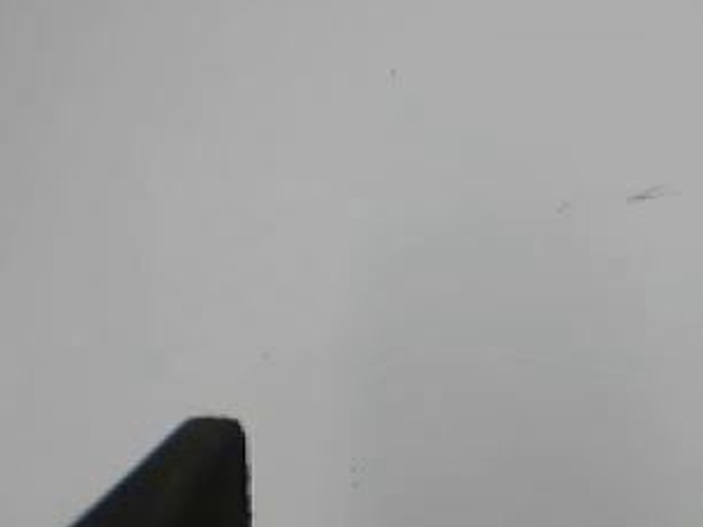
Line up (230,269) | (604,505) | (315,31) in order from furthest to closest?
(315,31)
(230,269)
(604,505)

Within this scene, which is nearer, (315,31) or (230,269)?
(230,269)

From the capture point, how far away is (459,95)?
41.0 cm

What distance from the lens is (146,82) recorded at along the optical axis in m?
0.420

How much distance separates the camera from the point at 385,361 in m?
0.354

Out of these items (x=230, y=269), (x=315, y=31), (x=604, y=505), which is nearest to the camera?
(x=604, y=505)

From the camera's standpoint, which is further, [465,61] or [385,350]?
[465,61]

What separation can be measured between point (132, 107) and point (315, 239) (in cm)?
8.6

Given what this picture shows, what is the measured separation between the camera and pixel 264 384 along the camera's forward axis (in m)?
0.352

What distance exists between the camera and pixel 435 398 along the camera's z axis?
0.346 metres

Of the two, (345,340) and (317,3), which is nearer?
(345,340)

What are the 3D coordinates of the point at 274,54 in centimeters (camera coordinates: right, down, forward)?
(-2.8, -7.7, 42.5)

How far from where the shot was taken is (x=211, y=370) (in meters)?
0.355

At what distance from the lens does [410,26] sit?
42.9 centimetres

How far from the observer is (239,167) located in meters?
0.397

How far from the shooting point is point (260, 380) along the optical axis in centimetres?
35.3

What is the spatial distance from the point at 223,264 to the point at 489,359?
0.092 meters

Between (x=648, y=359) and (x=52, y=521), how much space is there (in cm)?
18.1

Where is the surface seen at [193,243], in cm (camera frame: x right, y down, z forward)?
(-5.1, -0.6, 38.1)

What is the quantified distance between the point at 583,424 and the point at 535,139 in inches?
4.34

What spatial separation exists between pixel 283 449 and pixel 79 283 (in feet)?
0.291

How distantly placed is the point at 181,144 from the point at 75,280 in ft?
0.201

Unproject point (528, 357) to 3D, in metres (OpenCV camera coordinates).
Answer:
(0.055, 0.029, 0.352)
